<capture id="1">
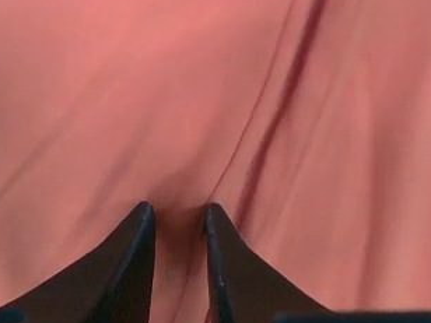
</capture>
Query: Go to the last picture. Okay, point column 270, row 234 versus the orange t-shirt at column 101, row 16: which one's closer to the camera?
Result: orange t-shirt at column 101, row 16
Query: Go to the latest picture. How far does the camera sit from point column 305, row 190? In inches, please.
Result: 6.2
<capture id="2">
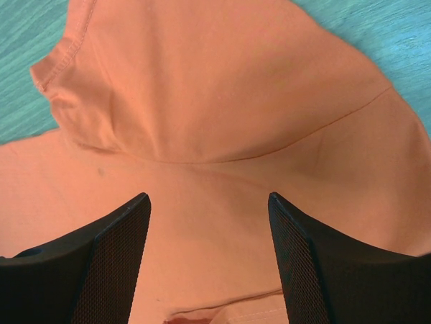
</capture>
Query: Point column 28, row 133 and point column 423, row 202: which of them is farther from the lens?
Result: point column 28, row 133
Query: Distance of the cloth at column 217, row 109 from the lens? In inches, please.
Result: 7.2
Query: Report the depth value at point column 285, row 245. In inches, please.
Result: 4.3
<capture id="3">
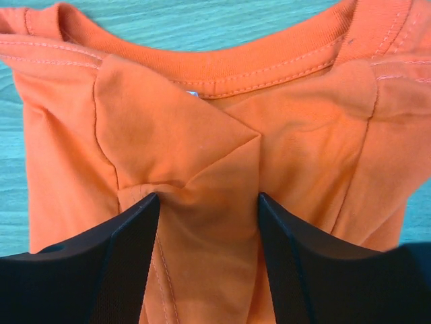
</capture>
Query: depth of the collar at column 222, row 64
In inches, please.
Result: 5.8
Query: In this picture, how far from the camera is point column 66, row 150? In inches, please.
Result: 6.2
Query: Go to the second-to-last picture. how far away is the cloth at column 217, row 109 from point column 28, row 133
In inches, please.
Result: 7.7
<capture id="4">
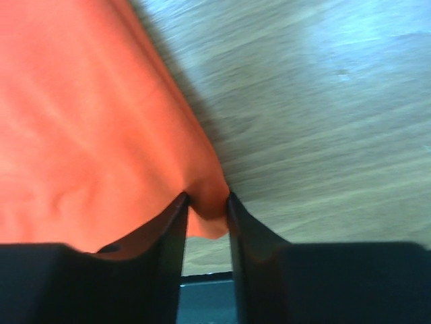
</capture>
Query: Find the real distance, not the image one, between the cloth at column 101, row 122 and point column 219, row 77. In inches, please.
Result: 2.3
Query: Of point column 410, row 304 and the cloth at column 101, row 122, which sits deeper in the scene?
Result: cloth at column 101, row 122
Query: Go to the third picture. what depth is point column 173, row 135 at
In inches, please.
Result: 5.8
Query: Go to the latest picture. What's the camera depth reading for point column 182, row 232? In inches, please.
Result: 4.7
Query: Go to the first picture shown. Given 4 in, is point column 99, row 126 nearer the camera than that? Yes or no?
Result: no
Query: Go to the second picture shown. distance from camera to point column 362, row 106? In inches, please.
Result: 5.9
